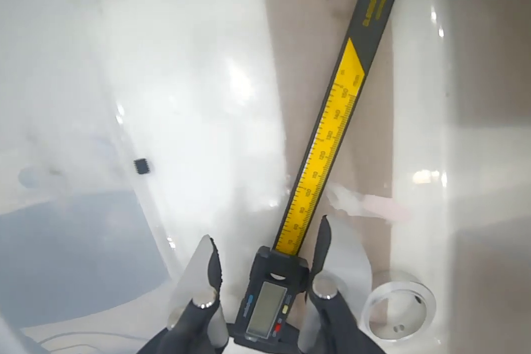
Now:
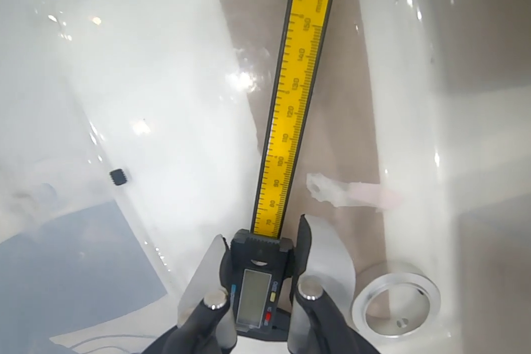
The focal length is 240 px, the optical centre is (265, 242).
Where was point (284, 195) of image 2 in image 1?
[313, 205]
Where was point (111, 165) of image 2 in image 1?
[136, 153]
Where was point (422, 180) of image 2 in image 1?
[430, 199]
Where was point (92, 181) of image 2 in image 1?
[114, 167]
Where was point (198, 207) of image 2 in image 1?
[219, 205]
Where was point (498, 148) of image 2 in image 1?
[496, 176]
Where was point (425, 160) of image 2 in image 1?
[434, 180]
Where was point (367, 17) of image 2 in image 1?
[398, 48]
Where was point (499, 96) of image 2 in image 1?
[502, 130]
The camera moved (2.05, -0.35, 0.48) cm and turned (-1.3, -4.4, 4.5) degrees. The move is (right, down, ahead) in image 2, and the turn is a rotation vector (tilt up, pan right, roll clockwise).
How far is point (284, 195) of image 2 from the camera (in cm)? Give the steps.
In image 1: (313, 205)
Lens distortion: small
Without the rotation = (313, 205) rotated by (1.3, 4.4, -4.5) degrees = (329, 194)
Shift in x = 329 - 284 = 45 px
Pixels from centre = 329 - 265 = 64 px
Depth = (focal length · move right - pixels from centre · move ahead) / shift = (240 · 2.05 - 64 · 0.48) / 45 = (492 - 30.72) / 45 = 461.28 / 45 = 10.3 cm
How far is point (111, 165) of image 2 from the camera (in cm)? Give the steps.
In image 1: (136, 153)
Lens distortion: small
Without the rotation = (136, 153) rotated by (1.3, 4.4, -4.5) degrees = (151, 160)
Shift in x = 151 - 111 = 40 px
Pixels from centre = 151 - 265 = -114 px
Depth = (focal length · move right - pixels from centre · move ahead) / shift = (240 · 2.05 - (-114) · 0.48) / 40 = (492 - (-54.72)) / 40 = 546.72 / 40 = 13.7 cm
